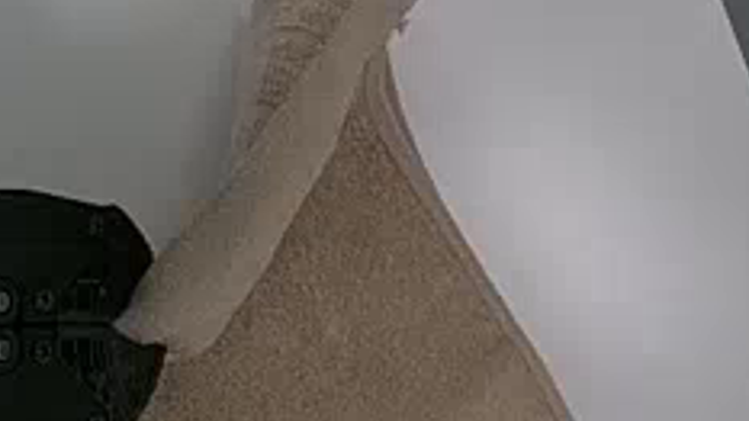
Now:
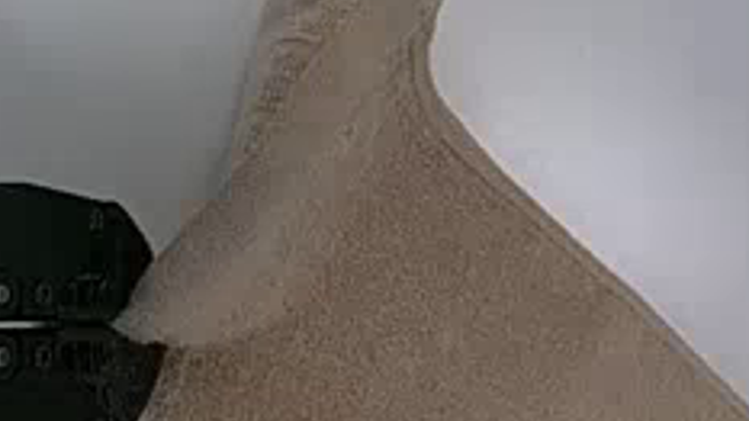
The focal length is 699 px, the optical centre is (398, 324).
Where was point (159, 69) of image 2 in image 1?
[71, 94]
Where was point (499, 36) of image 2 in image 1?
[439, 105]
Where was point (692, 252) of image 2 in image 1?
[614, 338]
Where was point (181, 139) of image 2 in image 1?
[85, 167]
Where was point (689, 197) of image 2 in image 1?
[617, 284]
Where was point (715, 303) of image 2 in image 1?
[631, 391]
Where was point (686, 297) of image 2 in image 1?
[601, 381]
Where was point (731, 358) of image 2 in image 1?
out of view
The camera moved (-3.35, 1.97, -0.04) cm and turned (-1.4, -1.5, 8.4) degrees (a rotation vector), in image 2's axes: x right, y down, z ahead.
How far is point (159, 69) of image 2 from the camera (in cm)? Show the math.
Match in image 1: (71, 94)
Lens distortion: small
Without the rotation = (71, 94) rotated by (1.4, 1.5, -8.4) degrees = (60, 127)
Shift in x = 60 - 159 = -99 px
Pixels from centre = 60 - 398 = -338 px
Depth = (focal length * move right - pixels from centre * move ahead) / shift = (699 * (-3.35) - (-338) * (-0.04)) / (-99) = (-2341.65 - 13.52) / (-99) = -2355.17 / (-99) = 23.8 cm
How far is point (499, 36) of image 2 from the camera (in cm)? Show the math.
Match in image 1: (439, 105)
Lens distortion: small
Without the rotation = (439, 105) rotated by (1.4, 1.5, -8.4) degrees = (424, 81)
Shift in x = 424 - 499 = -75 px
Pixels from centre = 424 - 398 = 26 px
Depth = (focal length * move right - pixels from centre * move ahead) / shift = (699 * (-3.35) - 26 * (-0.04)) / (-75) = (-2341.65 - (-1.04)) / (-75) = -2340.61 / (-75) = 31.2 cm
